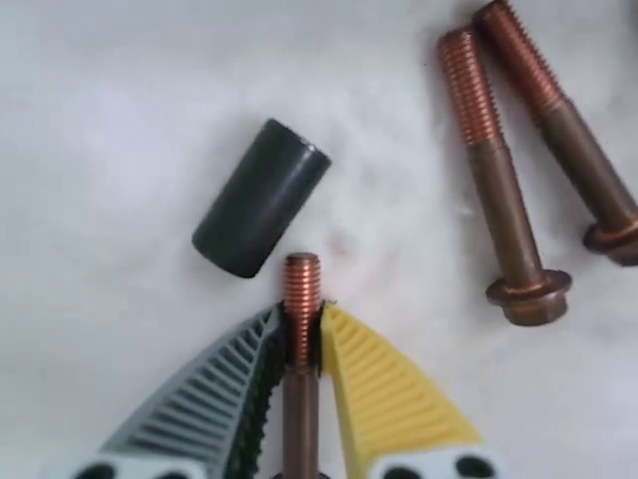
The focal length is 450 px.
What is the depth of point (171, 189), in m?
0.123
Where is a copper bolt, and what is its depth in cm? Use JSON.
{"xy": [530, 291], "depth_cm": 12.2}
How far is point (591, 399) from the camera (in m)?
0.134
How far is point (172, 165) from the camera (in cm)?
12.1
